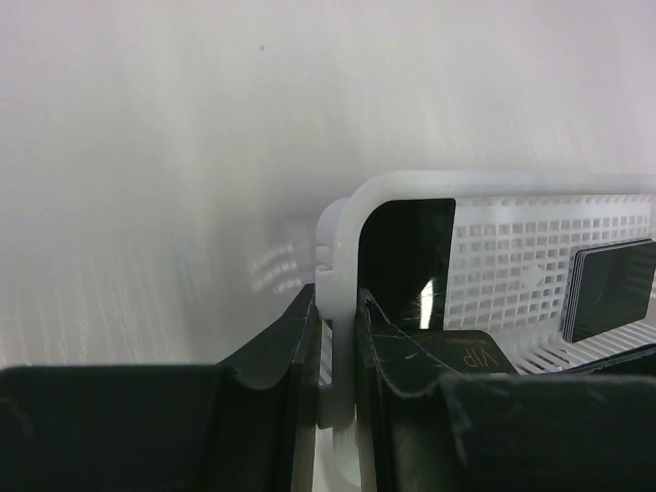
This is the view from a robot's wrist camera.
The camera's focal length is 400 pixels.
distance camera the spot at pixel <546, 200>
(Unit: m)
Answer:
0.196 m
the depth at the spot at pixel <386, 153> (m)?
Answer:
0.199 m
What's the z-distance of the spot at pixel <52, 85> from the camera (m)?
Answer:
0.134 m
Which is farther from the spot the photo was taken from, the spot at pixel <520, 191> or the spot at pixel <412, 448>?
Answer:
the spot at pixel <520, 191>
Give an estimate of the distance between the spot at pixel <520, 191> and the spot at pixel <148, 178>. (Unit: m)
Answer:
0.136 m
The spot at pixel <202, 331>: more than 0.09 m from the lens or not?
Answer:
yep
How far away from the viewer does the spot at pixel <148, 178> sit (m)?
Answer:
0.145 m
